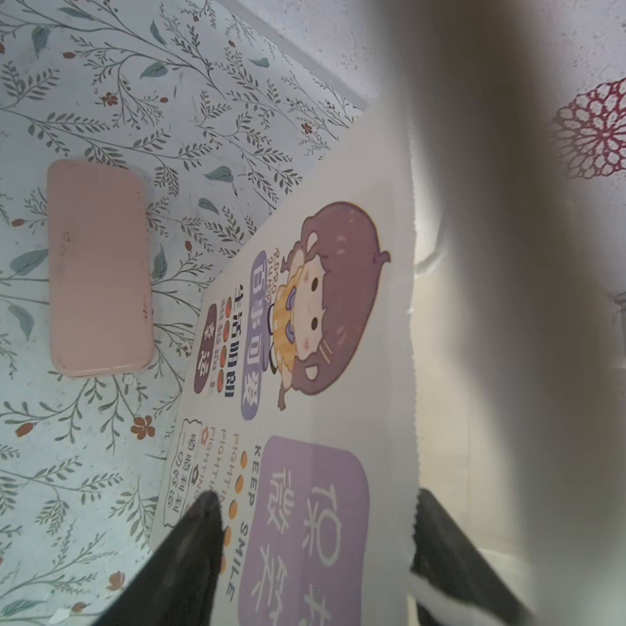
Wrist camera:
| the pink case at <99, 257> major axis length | 162 millimeters. |
